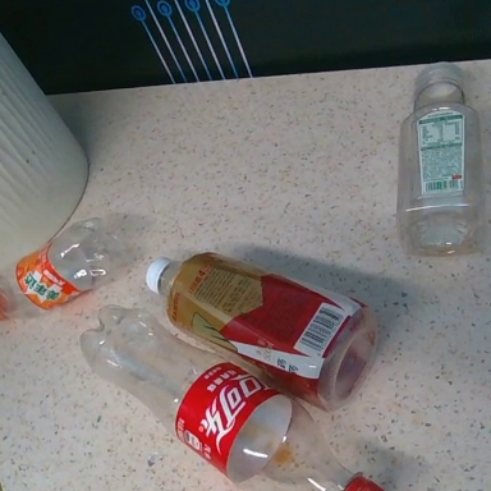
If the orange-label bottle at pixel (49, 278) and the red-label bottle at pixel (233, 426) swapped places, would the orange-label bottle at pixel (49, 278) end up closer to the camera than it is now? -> yes
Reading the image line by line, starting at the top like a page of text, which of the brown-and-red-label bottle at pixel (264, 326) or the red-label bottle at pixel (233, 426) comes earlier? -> the brown-and-red-label bottle
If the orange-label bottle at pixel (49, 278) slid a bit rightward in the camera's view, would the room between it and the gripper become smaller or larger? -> smaller
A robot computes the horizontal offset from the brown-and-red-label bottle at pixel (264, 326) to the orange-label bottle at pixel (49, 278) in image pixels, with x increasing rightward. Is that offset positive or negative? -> negative
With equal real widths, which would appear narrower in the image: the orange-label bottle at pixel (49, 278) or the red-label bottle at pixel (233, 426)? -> the orange-label bottle
